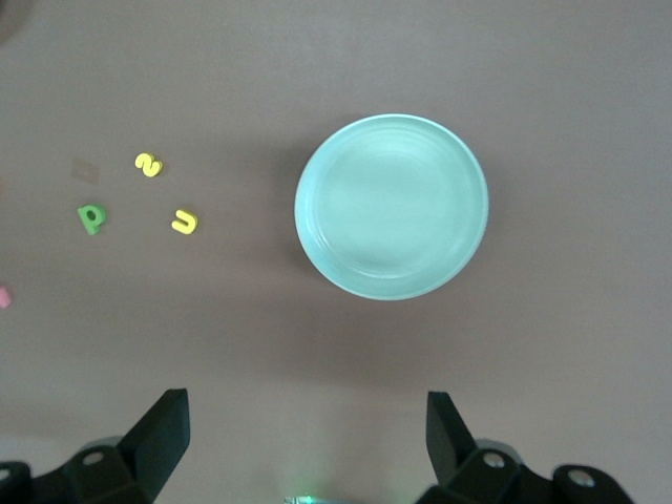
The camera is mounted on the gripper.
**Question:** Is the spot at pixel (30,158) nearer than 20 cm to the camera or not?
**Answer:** Nope

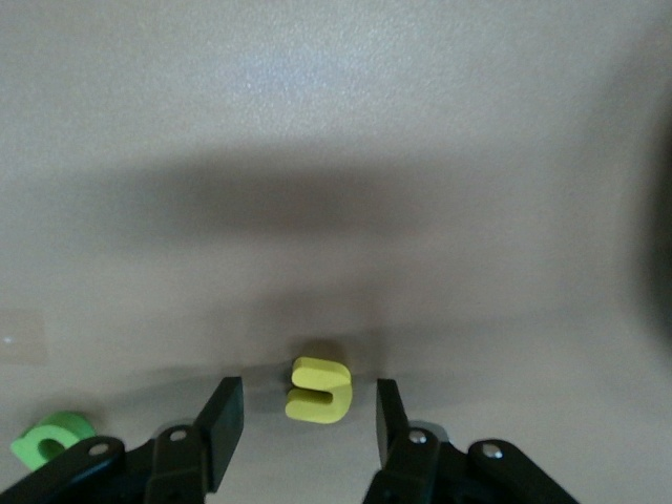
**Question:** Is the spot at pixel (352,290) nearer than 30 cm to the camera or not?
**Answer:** Yep

